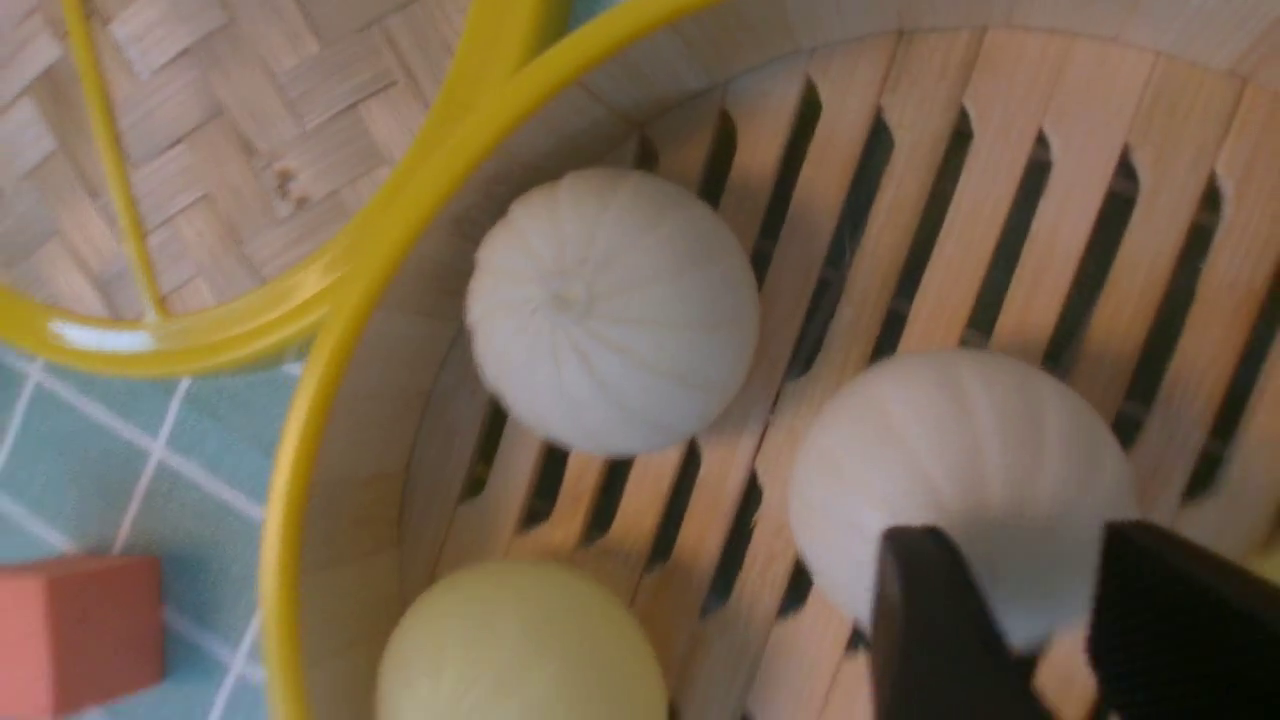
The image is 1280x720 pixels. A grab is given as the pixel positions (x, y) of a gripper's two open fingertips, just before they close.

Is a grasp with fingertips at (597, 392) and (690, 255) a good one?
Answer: No

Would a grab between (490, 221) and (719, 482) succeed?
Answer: No

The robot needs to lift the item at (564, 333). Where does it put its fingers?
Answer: [[512, 493], [788, 138]]

